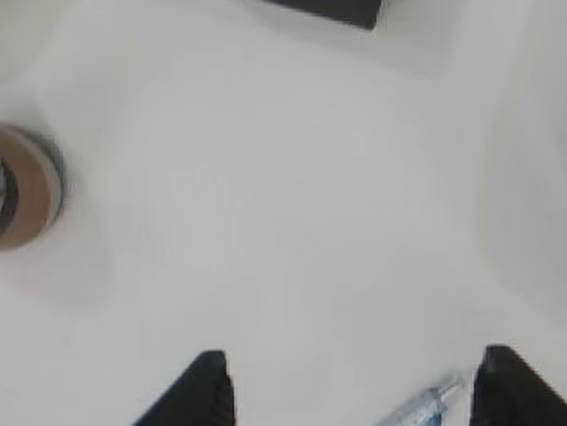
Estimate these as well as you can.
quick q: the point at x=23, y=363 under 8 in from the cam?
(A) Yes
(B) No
B
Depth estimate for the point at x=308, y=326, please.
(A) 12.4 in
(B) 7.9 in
A
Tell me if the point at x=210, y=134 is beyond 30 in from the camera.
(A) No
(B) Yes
A
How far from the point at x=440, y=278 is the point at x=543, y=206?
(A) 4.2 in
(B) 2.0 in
B
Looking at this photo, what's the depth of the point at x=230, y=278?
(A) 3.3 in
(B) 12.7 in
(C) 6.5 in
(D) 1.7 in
B
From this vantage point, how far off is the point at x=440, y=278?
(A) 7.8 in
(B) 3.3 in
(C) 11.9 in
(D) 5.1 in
C
